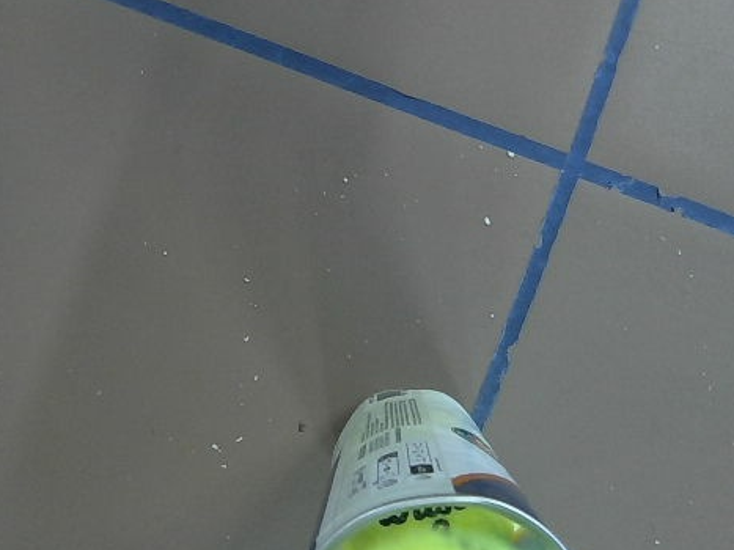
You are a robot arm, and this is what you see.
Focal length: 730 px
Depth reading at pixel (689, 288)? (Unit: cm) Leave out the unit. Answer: 38.3
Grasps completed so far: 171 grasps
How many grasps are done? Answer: 171 grasps have been completed so far.
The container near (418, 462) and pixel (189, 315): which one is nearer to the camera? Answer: container near (418, 462)
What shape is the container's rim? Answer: The container's rim is round.
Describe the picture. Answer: A printed container with something bright yellow-green at its near end is seen above a brownish-grey floor marked with crossing strips of blue tape and scattered with small pale specks.
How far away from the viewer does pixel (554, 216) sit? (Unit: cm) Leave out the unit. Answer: 38.4
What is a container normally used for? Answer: A container is normally used for holding or storing things.
